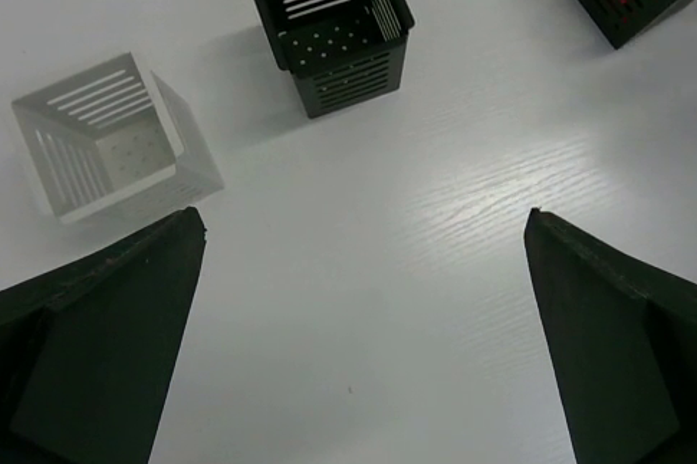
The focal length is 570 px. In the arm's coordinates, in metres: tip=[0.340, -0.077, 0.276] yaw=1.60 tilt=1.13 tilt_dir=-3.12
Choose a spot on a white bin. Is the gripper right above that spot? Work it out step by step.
White bin: pixel (115, 145)
Going straight down, the gripper lands at: (370, 274)
Gap right in the image ≈ -0.191 m
Gap up in the image ≈ 0.095 m
Image right, in the arm's axes = (cos(yaw), sin(yaw)) = (cos(1.60), sin(1.60)) = (-0.029, 1.000)
Image up, in the arm's axes = (-sin(yaw), cos(yaw)) = (-1.000, -0.029)
Move = gap right × image right + gap up × image up = -0.191 × (-0.029, 1.000) + 0.095 × (-1.000, -0.029) = (-0.089, -0.194) m
Target = tip + move = (0.340, -0.077) + (-0.089, -0.194) = (0.251, -0.271) m
Distance to move = √((-0.089)² + (-0.194)²) = 0.213 m
Lined up (within 0.02 m)? 0.213 ≥ 0.02, so no
